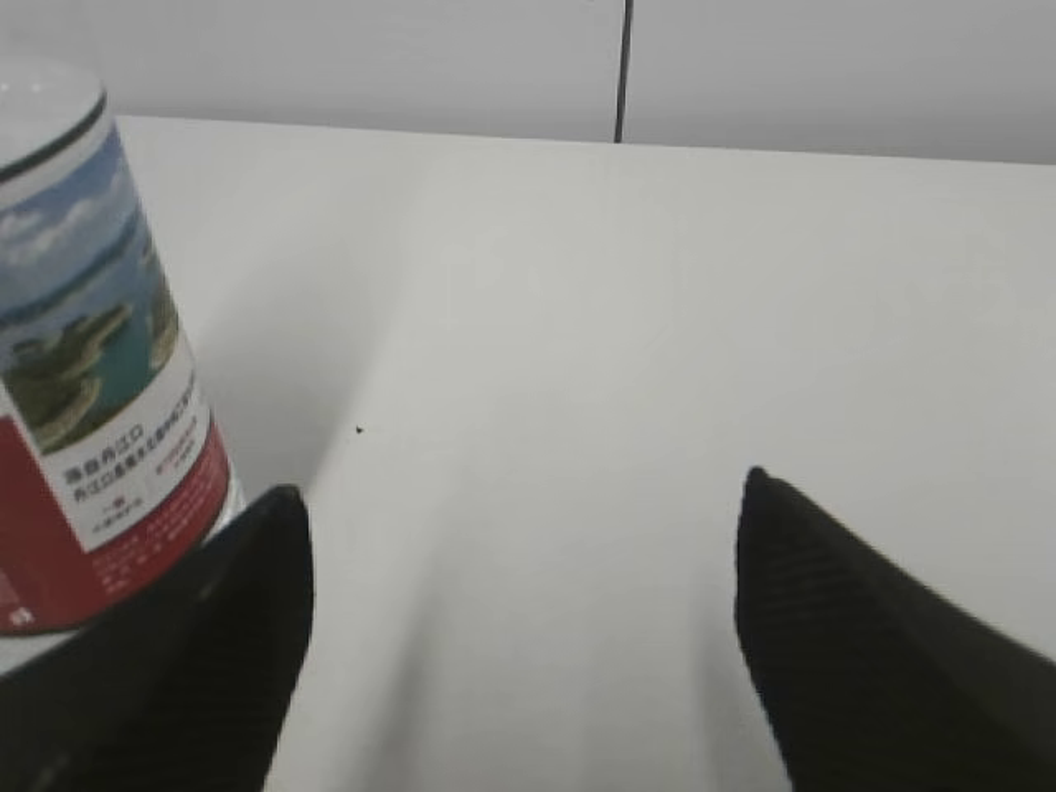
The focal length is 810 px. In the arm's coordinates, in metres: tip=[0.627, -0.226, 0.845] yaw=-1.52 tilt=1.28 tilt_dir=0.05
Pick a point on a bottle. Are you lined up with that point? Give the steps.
Bottle: pixel (119, 479)
Where the gripper would land if it went straight down: (521, 766)
Offset right in the image: about -0.071 m
Offset up in the image: about 0.024 m
Image right, in the arm's axes = (cos(yaw), sin(yaw)) = (cos(-1.52), sin(-1.52)) = (0.051, -0.999)
Image up, in the arm's axes = (-sin(yaw), cos(yaw)) = (0.999, 0.051)
Move = offset right * image right + offset up * image up = -0.071 * (0.051, -0.999) + 0.024 * (0.999, 0.051) = (0.020, 0.072) m
Target = tip + move = (0.627, -0.226) + (0.020, 0.072) = (0.647, -0.154) m
Distance to move = sqrt(0.020^2 + 0.072^2) = 0.075 m
Lined up (within 0.02 m)? 0.075 >= 0.02, so no
